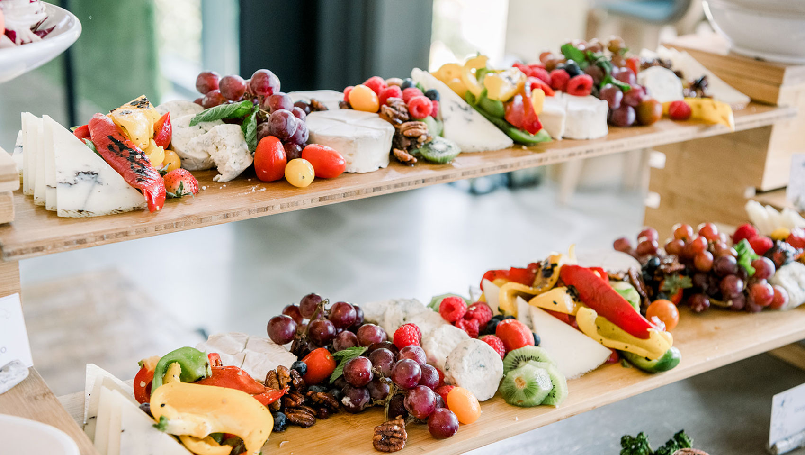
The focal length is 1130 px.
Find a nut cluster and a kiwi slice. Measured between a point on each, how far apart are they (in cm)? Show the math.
Nut cluster: at (299, 398), depth ≈ 93.5 cm
Kiwi slice: at (525, 386), depth ≈ 95.8 cm
Offset across the image ≈ 18.9 cm
Depth offset = 95.8 - 93.5 = 2.3 cm
Total distance = √(offset across the image² + depth offset²) = √(18.9² + 2.3²) = 19.0 cm
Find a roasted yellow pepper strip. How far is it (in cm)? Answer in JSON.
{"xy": [621, 336], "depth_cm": 102.7}
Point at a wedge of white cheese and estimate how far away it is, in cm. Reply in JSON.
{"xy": [462, 118], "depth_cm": 102.7}
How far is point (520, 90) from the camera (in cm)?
103.2
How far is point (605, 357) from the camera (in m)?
1.029
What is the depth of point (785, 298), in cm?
115.2
